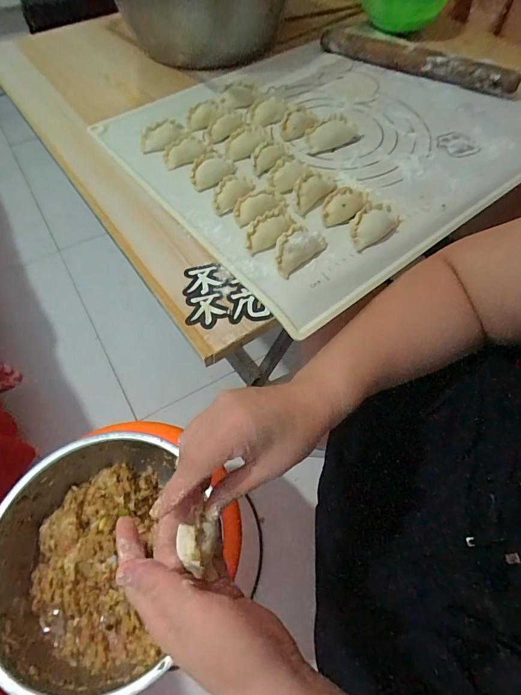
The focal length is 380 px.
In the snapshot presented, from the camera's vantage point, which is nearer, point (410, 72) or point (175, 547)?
point (175, 547)

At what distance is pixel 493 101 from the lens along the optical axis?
0.50m

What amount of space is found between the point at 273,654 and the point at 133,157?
487mm

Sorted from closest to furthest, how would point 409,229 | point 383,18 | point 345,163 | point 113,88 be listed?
point 409,229 → point 345,163 → point 113,88 → point 383,18

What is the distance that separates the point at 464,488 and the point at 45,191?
1.36 metres

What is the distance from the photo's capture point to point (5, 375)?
77.5cm

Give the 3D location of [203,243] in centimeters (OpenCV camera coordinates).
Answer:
(-5.6, -10.2, 37.5)

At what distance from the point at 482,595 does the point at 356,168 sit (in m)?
0.45

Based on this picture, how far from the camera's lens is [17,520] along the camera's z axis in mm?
408

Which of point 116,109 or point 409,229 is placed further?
point 116,109

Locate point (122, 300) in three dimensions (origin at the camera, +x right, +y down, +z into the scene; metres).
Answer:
(-0.304, -0.104, 0.845)

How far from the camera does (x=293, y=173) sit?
1.356 feet

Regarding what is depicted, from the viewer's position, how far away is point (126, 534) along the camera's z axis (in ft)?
0.91

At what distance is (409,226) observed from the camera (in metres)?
0.39

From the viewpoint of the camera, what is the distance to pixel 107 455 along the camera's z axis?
0.45 meters

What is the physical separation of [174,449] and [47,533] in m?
0.16

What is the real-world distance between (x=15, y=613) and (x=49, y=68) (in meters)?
0.74

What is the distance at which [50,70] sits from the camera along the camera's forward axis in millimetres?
601

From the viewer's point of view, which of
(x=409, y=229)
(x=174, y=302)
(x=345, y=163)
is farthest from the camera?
(x=345, y=163)

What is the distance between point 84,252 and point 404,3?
0.87 metres

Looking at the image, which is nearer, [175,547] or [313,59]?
[175,547]

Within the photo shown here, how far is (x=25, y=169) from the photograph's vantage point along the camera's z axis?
1291 millimetres

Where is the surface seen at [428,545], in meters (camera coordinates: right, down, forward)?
(0.174, 0.205, 0.398)
